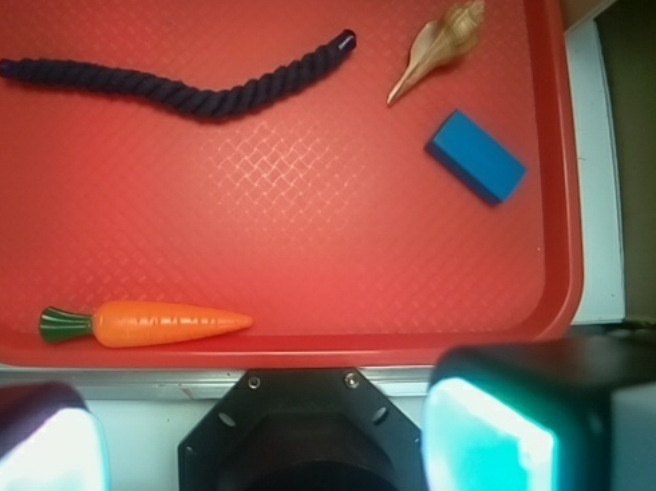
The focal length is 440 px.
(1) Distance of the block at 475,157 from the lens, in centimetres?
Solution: about 29.6 cm
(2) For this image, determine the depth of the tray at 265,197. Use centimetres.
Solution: about 28.8 cm
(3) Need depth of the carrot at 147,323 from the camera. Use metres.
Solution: about 0.255 m
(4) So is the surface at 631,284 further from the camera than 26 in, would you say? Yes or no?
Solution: no
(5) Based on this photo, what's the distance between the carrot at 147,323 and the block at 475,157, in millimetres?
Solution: about 232 mm
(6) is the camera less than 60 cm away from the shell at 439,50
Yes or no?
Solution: yes
